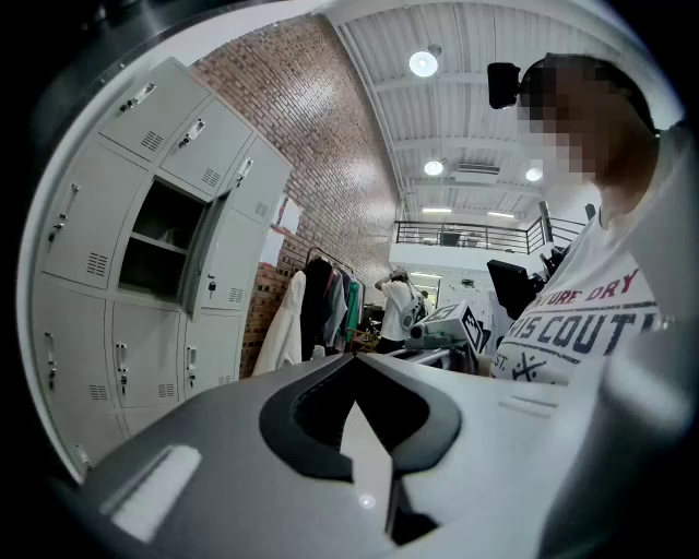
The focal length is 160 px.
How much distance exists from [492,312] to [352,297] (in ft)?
12.899

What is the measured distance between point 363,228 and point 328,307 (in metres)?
2.139

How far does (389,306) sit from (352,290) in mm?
482

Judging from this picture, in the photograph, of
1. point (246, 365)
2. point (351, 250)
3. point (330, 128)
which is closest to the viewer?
point (246, 365)

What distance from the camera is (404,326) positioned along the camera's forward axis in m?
1.788

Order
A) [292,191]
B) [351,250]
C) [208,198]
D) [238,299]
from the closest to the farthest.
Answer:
1. [208,198]
2. [238,299]
3. [292,191]
4. [351,250]

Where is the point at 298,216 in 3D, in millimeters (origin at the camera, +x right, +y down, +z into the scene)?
(-528, -636, 1612)

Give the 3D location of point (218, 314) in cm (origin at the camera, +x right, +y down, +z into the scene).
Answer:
(-59.0, 16.9, 62.2)

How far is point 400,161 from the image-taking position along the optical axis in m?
4.704

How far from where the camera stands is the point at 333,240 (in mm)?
2234

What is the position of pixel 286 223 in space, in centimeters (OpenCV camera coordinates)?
(-60.5, -52.6, 148.5)

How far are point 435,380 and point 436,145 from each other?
5847 millimetres

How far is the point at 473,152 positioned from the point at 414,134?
183.3 cm

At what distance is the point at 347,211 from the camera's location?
2495 mm

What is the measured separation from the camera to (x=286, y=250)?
1520 mm

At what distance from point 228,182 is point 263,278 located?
874 mm

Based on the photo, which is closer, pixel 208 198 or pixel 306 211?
pixel 208 198

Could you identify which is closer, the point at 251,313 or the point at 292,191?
the point at 251,313

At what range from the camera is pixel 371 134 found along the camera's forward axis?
9.846ft

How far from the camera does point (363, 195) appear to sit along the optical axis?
9.636 ft

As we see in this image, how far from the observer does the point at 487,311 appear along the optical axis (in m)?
3.442

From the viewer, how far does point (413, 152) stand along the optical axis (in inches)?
166.40
